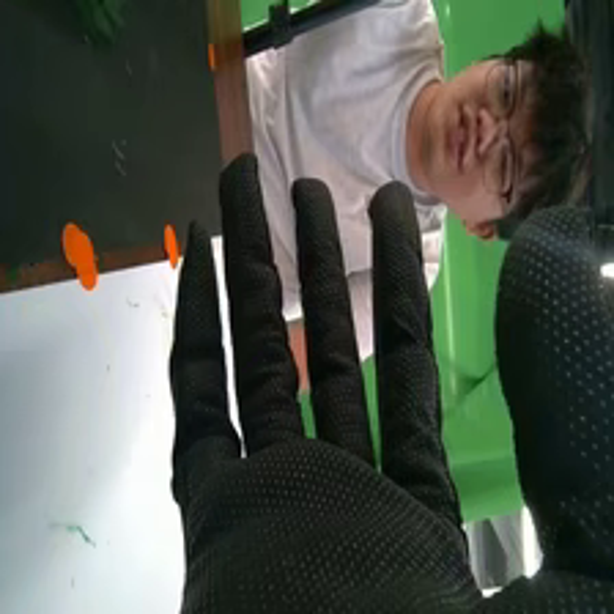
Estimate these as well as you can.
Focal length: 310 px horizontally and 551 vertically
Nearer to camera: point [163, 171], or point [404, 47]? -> Going with point [163, 171].
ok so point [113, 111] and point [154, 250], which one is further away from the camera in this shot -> Point [154, 250], it's more distant.
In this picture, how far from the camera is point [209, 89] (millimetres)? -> 345 mm.
